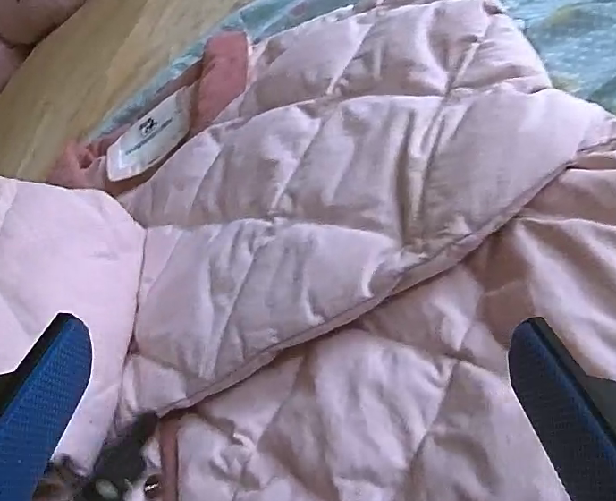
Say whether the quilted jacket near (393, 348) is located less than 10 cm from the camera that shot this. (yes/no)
no
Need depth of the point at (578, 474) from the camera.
8.3 cm
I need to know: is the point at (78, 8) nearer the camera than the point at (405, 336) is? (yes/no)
no
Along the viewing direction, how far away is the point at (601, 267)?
17.3 cm
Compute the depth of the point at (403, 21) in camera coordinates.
27.6 cm
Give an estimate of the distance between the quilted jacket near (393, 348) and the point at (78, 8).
132.9 cm
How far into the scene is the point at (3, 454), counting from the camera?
7.7 cm
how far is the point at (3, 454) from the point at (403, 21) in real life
27.3 cm
